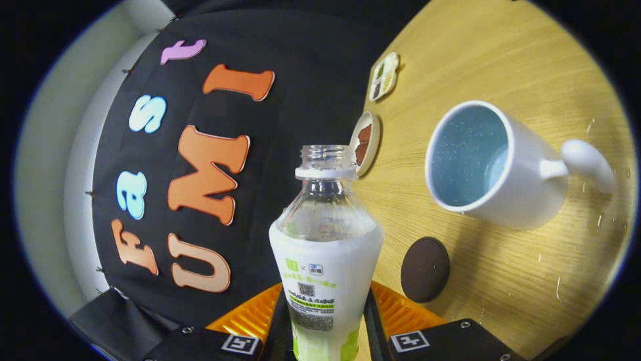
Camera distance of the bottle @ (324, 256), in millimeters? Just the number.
84
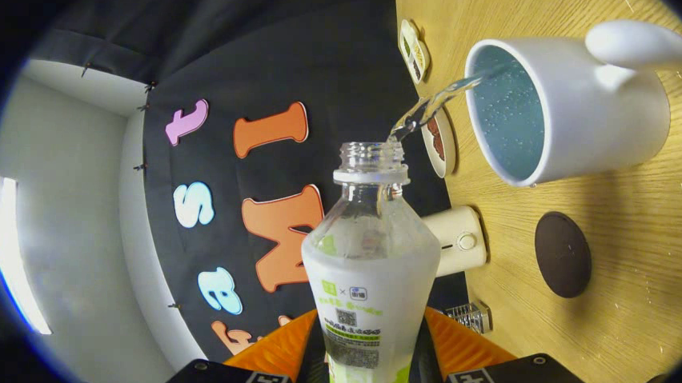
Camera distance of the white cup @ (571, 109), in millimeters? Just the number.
64
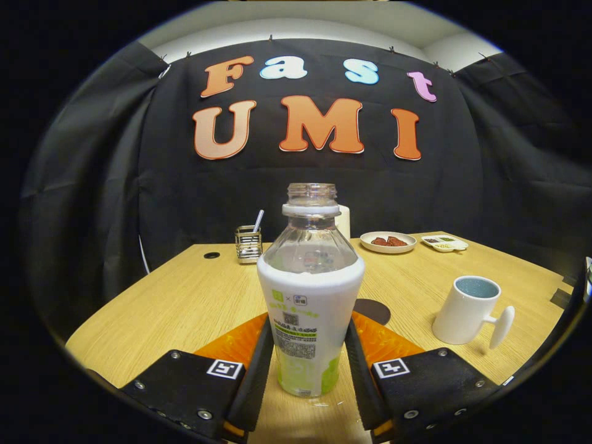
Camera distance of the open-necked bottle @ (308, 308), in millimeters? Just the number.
88
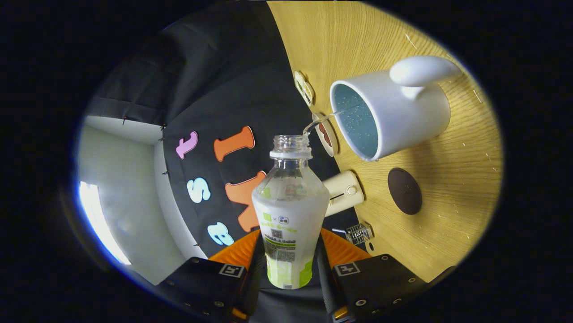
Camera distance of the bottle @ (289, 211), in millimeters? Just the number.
86
